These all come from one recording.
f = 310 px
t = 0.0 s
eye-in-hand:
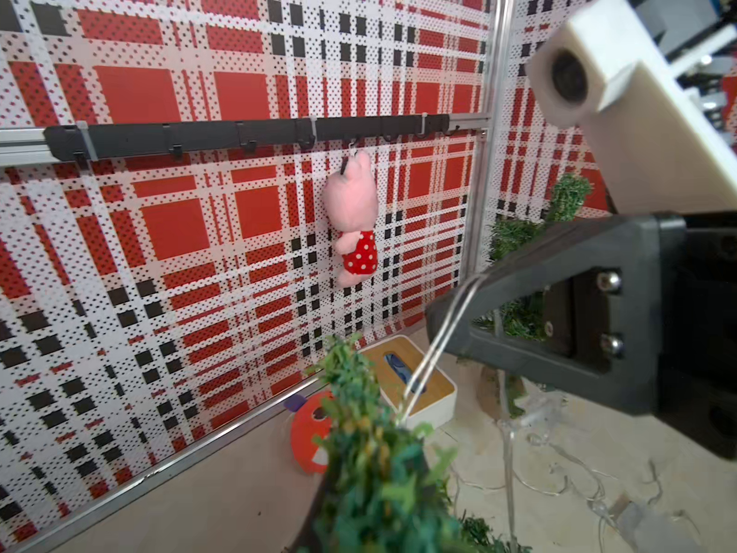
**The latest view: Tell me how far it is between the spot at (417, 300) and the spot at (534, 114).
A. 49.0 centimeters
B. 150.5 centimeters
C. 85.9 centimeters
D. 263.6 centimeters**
A

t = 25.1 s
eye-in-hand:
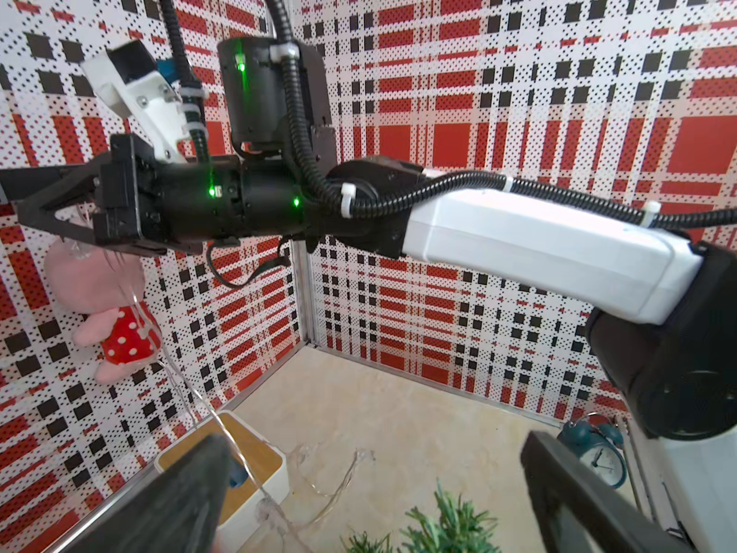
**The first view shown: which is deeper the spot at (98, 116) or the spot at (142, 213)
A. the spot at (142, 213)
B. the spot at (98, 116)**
A

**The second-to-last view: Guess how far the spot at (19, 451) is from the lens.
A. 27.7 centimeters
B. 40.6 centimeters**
B

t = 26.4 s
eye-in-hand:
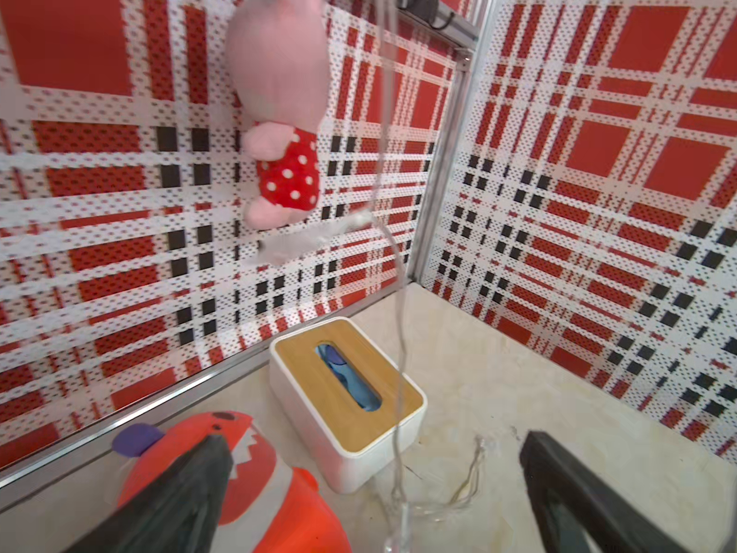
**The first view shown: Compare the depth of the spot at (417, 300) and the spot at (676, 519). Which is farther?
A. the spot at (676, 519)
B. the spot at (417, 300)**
B

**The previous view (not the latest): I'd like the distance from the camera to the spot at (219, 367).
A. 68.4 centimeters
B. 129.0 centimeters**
A

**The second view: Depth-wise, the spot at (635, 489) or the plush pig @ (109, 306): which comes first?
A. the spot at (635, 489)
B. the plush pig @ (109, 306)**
B

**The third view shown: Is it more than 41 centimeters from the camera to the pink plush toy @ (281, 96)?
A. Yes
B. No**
B

